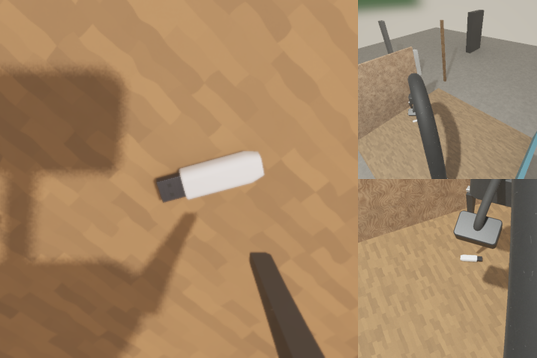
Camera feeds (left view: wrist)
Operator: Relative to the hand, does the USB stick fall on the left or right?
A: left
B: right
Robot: B
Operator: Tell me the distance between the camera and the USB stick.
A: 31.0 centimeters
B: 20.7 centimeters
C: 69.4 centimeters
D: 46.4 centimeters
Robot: B
